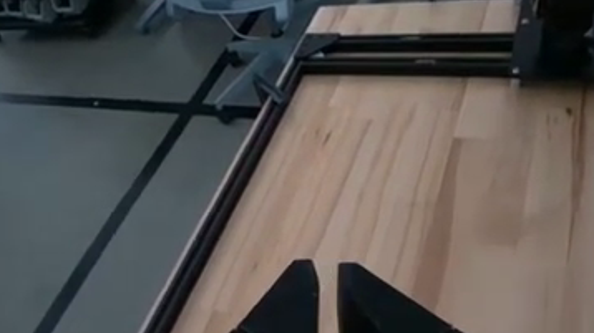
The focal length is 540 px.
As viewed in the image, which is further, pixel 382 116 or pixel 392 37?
pixel 392 37

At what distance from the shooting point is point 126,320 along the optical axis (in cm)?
164.4

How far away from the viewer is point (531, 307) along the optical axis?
516mm

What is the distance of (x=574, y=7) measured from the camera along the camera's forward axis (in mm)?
637

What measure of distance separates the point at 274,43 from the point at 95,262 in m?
1.134

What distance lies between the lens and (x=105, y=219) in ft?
6.541

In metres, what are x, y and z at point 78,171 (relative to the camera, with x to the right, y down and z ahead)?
(-0.924, 0.022, 2.240)

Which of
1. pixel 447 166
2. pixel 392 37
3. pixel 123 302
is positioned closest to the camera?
pixel 447 166

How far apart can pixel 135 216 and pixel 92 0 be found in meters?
1.679

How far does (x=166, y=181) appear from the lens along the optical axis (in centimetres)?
206.2

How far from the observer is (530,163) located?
0.635 metres

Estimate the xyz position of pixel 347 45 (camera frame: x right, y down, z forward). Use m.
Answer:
(0.079, -0.190, 0.863)

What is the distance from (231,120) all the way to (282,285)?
7.089 ft

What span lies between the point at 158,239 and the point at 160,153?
462 mm

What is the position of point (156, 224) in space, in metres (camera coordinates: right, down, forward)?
(-0.505, 0.210, 1.907)

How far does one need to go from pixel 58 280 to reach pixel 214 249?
141.4cm

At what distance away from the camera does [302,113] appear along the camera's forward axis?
0.799 metres

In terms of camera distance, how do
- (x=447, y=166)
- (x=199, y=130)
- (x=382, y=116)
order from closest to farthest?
(x=447, y=166) → (x=382, y=116) → (x=199, y=130)

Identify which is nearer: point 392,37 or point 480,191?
point 480,191

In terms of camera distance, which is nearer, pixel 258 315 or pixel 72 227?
pixel 258 315

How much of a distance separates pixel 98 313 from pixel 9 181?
0.972m

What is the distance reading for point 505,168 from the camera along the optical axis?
0.638 m

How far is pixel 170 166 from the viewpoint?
2113 mm
